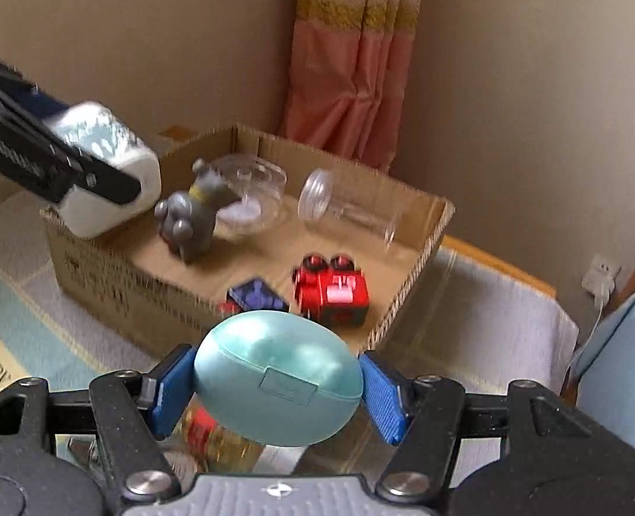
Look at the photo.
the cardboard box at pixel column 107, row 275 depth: 26.6 cm
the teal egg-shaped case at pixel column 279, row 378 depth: 11.6 cm
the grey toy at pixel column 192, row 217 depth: 33.2 cm
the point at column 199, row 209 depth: 33.7 cm
